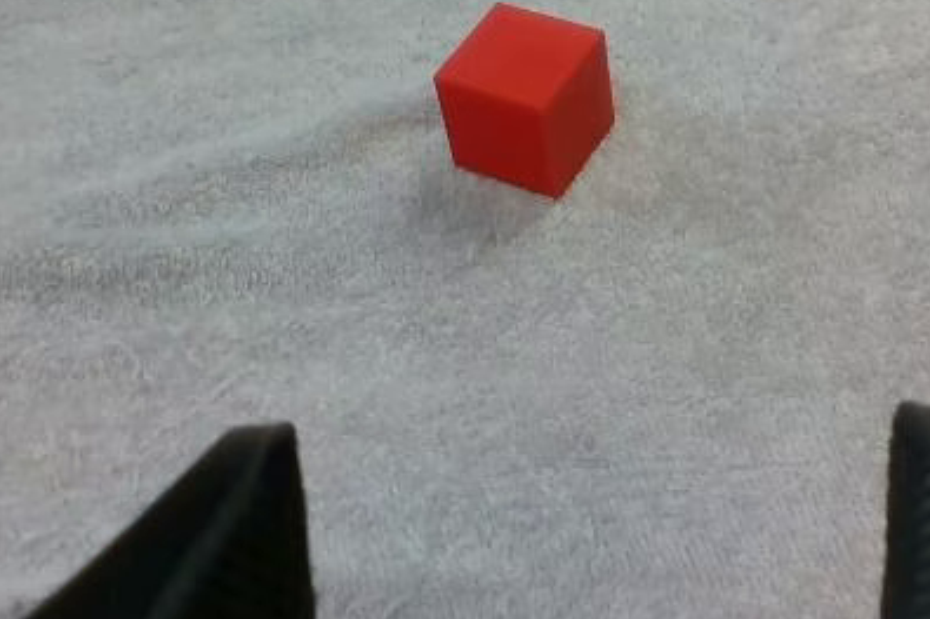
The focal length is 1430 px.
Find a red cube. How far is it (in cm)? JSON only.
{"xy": [526, 97], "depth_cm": 41.9}
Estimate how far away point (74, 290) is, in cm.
44.5
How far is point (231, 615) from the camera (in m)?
0.101
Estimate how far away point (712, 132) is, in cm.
45.3
